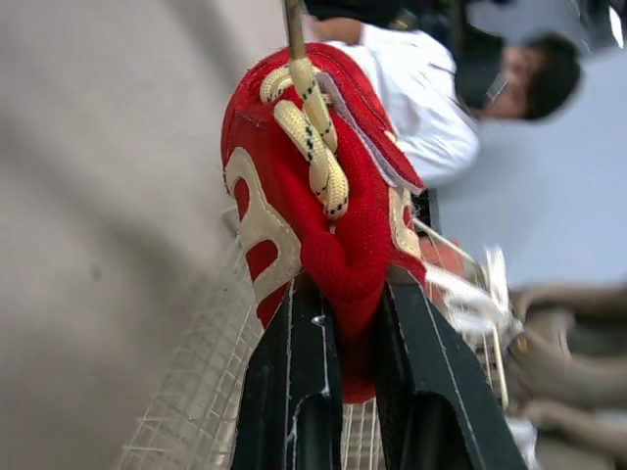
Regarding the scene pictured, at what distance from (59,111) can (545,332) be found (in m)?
0.331

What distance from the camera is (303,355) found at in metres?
0.061

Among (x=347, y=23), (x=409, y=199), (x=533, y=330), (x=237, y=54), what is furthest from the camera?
(x=347, y=23)

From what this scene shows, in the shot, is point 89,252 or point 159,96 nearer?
point 89,252

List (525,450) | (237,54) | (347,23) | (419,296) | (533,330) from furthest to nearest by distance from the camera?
(347,23)
(237,54)
(533,330)
(525,450)
(419,296)

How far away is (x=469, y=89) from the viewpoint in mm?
213

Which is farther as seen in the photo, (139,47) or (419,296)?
(139,47)

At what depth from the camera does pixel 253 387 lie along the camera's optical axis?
2.38 inches

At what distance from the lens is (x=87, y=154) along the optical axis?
0.223 m

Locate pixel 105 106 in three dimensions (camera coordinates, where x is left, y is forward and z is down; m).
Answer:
(0.132, 0.240, -0.083)

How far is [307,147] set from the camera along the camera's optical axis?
0.083 m

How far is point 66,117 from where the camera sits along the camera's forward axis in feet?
0.711

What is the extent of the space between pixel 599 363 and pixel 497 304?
0.223ft

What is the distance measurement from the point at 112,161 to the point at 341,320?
220 millimetres

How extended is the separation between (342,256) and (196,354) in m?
0.218

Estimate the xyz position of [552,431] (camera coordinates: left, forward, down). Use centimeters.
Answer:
(-12.9, 20.2, 10.4)

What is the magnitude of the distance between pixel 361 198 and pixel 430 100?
0.895m

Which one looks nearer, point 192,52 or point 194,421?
point 194,421

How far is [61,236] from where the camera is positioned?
20.1 cm

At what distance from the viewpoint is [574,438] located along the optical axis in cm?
19.9

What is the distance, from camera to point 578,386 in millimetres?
221

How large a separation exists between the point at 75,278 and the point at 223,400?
0.131 meters

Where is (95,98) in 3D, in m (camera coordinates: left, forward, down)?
(0.135, 0.235, -0.087)
